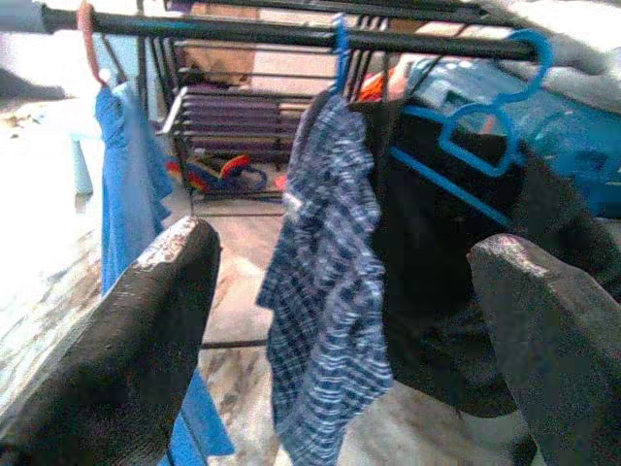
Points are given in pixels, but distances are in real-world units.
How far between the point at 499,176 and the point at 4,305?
4.237 feet

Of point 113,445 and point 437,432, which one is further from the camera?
point 437,432

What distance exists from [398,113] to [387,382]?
26.5 centimetres

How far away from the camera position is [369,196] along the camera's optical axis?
0.339 metres

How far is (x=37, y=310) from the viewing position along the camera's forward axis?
1086 millimetres

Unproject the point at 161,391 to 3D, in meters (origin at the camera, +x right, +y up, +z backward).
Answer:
(-0.026, -0.029, -0.069)

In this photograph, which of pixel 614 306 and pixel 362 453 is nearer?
pixel 614 306

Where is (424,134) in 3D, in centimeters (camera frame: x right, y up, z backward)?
(12.5, 10.1, -43.1)

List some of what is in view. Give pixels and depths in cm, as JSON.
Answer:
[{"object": "plaid shirt", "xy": [330, 261], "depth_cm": 35.6}]

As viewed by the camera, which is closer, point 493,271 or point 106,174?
point 493,271

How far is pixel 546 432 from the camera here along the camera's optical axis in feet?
0.246

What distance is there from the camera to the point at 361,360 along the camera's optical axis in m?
0.352

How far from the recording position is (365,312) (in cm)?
33.2

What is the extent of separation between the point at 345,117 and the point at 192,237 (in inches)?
11.28

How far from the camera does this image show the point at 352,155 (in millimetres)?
343

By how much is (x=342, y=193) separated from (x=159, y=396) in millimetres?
287

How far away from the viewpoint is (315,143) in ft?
1.189

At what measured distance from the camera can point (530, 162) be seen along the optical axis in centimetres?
37.5
